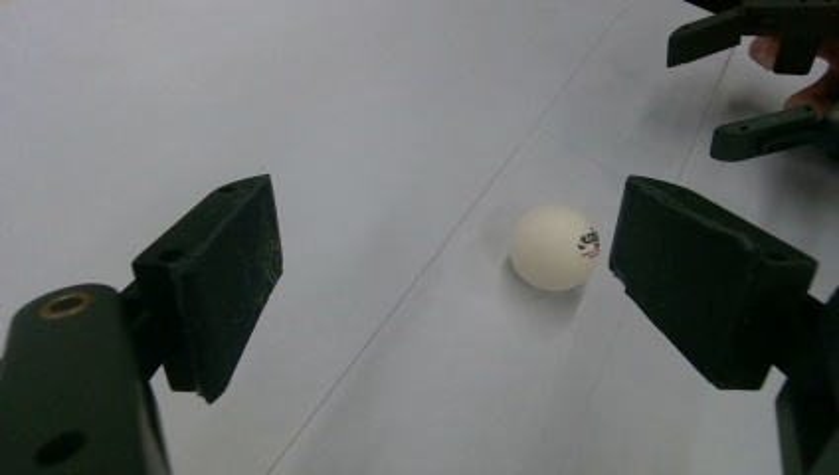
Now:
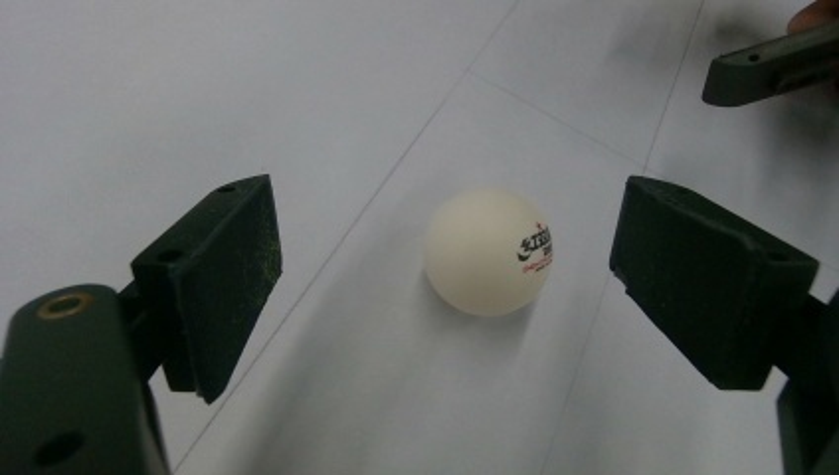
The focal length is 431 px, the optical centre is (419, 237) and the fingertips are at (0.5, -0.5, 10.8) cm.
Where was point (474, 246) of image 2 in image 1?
[548, 237]
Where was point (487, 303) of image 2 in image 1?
[553, 280]
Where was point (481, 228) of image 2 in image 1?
[553, 226]
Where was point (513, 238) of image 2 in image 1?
[574, 234]
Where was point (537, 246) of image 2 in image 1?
[590, 241]
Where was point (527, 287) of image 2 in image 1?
[583, 269]
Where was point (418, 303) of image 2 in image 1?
[501, 282]
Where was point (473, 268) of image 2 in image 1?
[547, 252]
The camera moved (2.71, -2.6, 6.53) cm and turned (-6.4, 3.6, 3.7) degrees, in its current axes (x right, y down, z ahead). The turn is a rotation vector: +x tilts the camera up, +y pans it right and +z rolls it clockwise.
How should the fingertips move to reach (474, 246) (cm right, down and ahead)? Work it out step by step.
In image 1: (548, 237)
Lens distortion: small
Corrected for the turn = (548, 237) rotated by (6.4, -3.6, -3.7) degrees = (518, 182)
Disparity in y = 182 - 246 = -64 px
Pixels from centre = 182 - 237 = -55 px
Depth = (focal length * move down - pixels from centre * move ahead) / disparity = (431 * (-2.6) - (-55) * 6.53) / (-64) = (-1120.6 - (-359.15)) / (-64) = -761.45 / (-64) = 11.9 cm
Right of the camera = (x - centre x) * depth / focal length = (474 - 419) * 11.9 / 431 = 1.5 cm
Down from the camera = (y - centre y) * depth / focal length = (246 - 237) * 11.9 / 431 = 0.2 cm
Offset = (right, down, depth) - fingertips = (1.5, 0.2, 11.9) - (0.5, -0.5, 10.8) = (1.0, 0.7, 1.1) cm
Would the fingertips close on that exact spot? maybe
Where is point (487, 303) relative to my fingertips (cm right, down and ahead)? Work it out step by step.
In image 1: (553, 280)
Lens distortion: small
Corrected for the turn = (553, 280) rotated by (6.4, -3.6, -3.7) degrees = (524, 224)
Disparity in y = 224 - 303 = -79 px
Pixels from centre = 224 - 237 = -13 px
Depth = (focal length * move down - pixels from centre * move ahead) / disparity = (431 * (-2.6) - (-13) * 6.53) / (-79) = (-1120.6 - (-84.89)) / (-79) = -1035.71 / (-79) = 13.1 cm
Right of the camera = (x - centre x) * depth / focal length = (487 - 419) * 13.1 / 431 = 2.1 cm
Down from the camera = (y - centre y) * depth / focal length = (303 - 237) * 13.1 / 431 = 2.0 cm
Offset = (right, down, depth) - fingertips = (2.1, 2.0, 13.1) - (0.5, -0.5, 10.8) = (1.6, 2.5, 2.3) cm
Would the fingertips close on that exact spot? no
